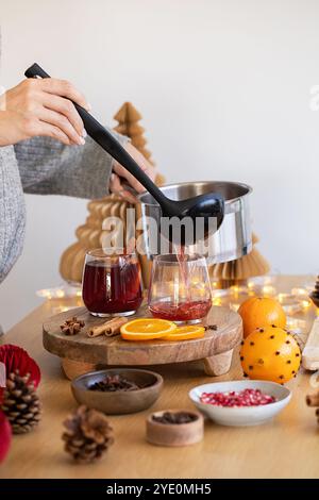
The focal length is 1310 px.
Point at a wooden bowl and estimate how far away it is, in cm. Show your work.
Pixel: (118, 397)
Edges: (72, 392), (161, 388)
Size in pixels = √((161 − 72)² + (392 − 388)²) = 89 px
Physical size ≈ 10.5 cm
Distance from the camera = focal length × physical size / size in pixels = 1310 × 10.5 / 89 = 154.6 cm
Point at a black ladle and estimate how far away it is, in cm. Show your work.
Pixel: (122, 157)
Edges: (27, 70), (214, 230)
Size in pixels = √((214 − 27)² + (230 − 70)²) = 246 px
Physical size ≈ 34.3 cm
Distance from the camera = focal length × physical size / size in pixels = 1310 × 34.3 / 246 = 182.7 cm
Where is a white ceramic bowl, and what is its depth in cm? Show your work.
Pixel: (242, 411)
Edges: (195, 403), (289, 400)
Size in pixels = √((289 − 195)² + (403 − 400)²) = 94 px
Physical size ≈ 11.0 cm
Distance from the camera = focal length × physical size / size in pixels = 1310 × 11.0 / 94 = 153.3 cm
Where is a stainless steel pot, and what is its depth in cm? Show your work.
Pixel: (230, 227)
Edges: (138, 196), (250, 228)
Size in pixels = √((250 − 138)² + (228 − 196)²) = 116 px
Physical size ≈ 16.7 cm
Distance from the camera = focal length × physical size / size in pixels = 1310 × 16.7 / 116 = 188.6 cm
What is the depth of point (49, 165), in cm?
226.2
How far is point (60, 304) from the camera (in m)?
2.15
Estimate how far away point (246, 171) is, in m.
2.78
